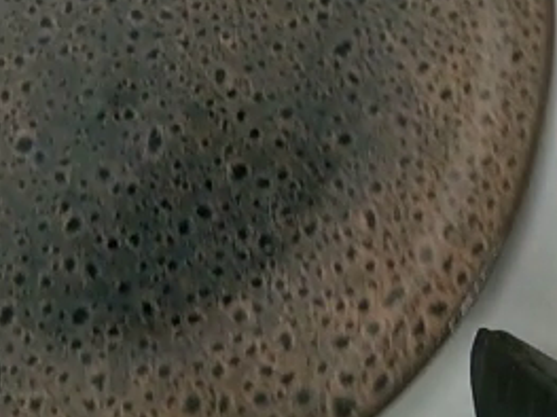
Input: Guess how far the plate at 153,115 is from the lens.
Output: The plate at 153,115 sits about 22.5 cm away.
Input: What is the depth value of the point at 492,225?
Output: 18.7 cm or so.
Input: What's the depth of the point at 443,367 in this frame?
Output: The point at 443,367 sits about 20.4 cm away.
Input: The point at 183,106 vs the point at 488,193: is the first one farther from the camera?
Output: yes
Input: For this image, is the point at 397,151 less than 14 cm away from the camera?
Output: no
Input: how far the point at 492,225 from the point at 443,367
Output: Approximately 4.0 cm.
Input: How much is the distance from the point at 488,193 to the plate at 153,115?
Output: Approximately 9.1 cm.
